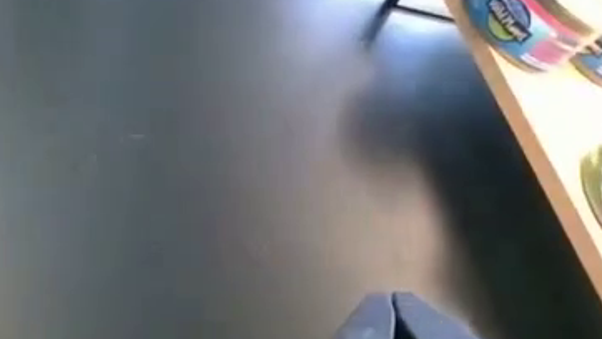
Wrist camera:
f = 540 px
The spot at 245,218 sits 8.5 in from the camera.
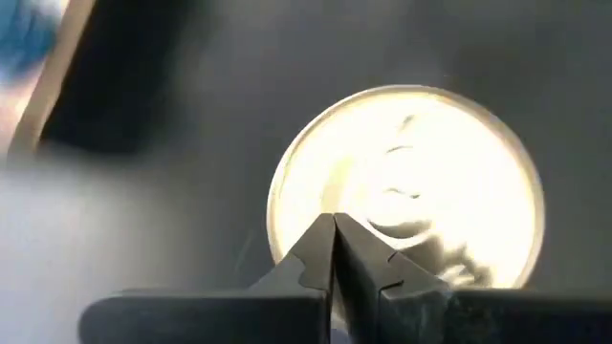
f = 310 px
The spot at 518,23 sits 5.9 in from the camera.
